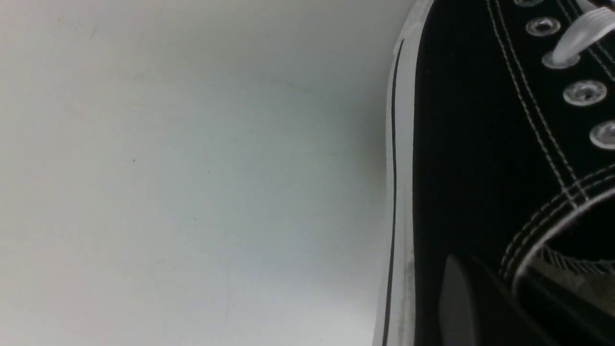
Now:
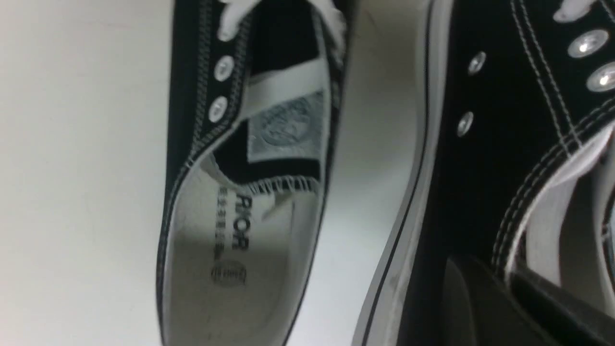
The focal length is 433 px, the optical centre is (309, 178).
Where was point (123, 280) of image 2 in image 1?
out of view
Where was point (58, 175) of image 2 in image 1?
[202, 230]
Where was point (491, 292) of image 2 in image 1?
on the gripper
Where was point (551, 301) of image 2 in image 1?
on the gripper
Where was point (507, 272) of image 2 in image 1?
on the gripper
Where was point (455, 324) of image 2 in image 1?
on the gripper
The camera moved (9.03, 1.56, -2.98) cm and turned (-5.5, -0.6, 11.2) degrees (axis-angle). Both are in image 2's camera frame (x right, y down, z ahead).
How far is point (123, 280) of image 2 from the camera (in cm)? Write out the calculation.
Match in image 1: out of view, so can't triangulate
Estimated depth ≈ 23.8 cm
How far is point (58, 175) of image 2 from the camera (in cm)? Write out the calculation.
Match in image 1: (202, 230)
Lens distortion: small
Corrected for the turn = (202, 230) rotated by (5.5, 0.6, -11.2) degrees = (216, 207)
Parallax in x = 216 - 58 = 158 px
Pixels from centre = 216 - 309 = -93 px
Depth = (focal length × move right - pixels from centre × move ahead) / parallax = (433 × 9.03 - (-93) × (-2.98)) / 158 = (3909.99 - 277.14) / 158 = 3632.85 / 158 = 23.0 cm
